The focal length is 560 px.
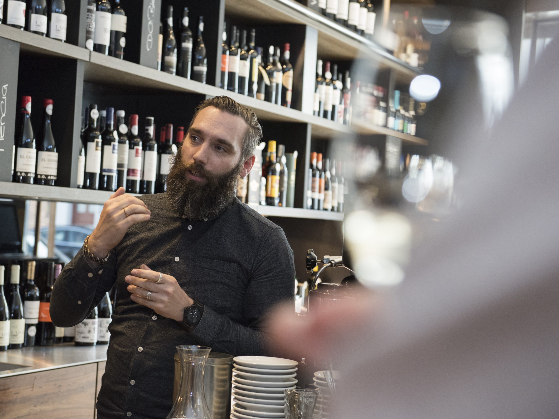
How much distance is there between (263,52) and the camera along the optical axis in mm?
3398

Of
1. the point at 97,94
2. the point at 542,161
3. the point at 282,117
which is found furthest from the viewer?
the point at 282,117

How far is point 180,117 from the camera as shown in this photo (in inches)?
103

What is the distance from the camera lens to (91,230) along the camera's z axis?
9.86 ft

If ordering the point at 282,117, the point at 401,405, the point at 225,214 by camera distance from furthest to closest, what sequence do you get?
the point at 282,117 > the point at 225,214 > the point at 401,405

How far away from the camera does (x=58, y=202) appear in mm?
2710

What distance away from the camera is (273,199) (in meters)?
3.20

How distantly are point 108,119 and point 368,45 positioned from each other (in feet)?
7.29

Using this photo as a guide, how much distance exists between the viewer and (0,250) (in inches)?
95.8

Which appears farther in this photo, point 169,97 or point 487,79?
point 169,97

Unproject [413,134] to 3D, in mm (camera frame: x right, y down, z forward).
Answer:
(55, -31, 229)

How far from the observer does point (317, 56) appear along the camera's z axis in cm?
385

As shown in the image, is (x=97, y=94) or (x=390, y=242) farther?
(x=97, y=94)

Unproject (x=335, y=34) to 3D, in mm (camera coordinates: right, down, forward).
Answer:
(346, -1075, 3435)

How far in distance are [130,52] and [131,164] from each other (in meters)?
0.47

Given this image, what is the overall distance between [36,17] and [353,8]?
2144 mm

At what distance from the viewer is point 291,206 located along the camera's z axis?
3.36 metres

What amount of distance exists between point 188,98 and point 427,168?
2.49 meters

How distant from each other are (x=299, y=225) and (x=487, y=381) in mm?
3565

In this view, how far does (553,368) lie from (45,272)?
247 centimetres

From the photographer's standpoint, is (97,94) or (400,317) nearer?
(400,317)

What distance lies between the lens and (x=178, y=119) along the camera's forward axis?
8.64 ft

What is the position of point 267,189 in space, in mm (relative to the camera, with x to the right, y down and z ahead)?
(-66, -112, 3201)
